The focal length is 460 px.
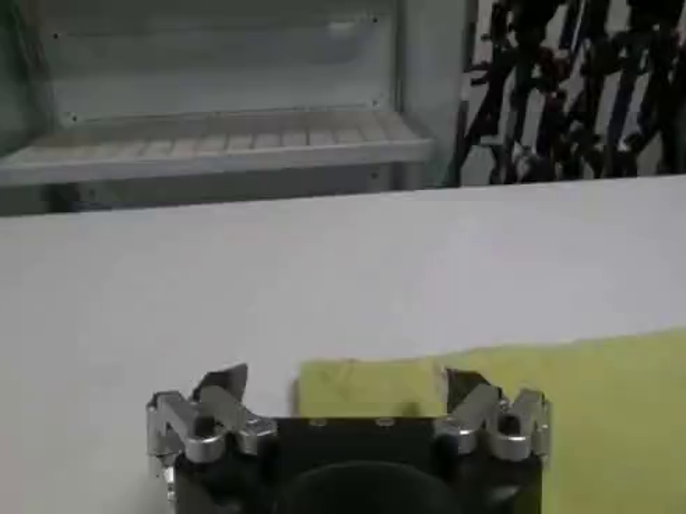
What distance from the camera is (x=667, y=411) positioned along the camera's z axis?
236 millimetres

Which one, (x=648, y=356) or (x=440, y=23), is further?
(x=440, y=23)

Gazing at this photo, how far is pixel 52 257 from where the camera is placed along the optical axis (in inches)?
15.24

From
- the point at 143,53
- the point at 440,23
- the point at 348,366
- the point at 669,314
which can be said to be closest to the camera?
the point at 348,366

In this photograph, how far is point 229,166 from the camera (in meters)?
0.904

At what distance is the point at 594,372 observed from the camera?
10.25 inches

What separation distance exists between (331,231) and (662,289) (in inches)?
10.12

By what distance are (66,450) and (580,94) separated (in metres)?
1.197

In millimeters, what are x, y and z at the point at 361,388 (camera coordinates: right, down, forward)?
(9, 71, 249)

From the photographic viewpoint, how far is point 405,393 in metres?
0.247

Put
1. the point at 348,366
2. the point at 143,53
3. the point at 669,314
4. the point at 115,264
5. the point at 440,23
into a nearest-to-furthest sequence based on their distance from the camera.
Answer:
the point at 348,366 → the point at 669,314 → the point at 115,264 → the point at 440,23 → the point at 143,53

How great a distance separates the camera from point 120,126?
112.3 centimetres

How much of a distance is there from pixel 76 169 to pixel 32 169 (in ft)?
0.279

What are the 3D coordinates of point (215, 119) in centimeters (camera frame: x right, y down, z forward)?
(-32.3, -34.8, 115.1)

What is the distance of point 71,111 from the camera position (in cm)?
116.4

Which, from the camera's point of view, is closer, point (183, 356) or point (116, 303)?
point (183, 356)

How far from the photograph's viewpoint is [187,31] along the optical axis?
44.30 inches

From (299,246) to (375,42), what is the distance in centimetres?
96.9

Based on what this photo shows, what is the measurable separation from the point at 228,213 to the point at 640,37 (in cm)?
108.1

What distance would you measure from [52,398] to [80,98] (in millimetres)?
1160

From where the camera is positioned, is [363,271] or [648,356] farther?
[363,271]

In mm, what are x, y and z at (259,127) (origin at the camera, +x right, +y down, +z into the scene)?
(-199, -305, 1081)

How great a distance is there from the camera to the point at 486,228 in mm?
430
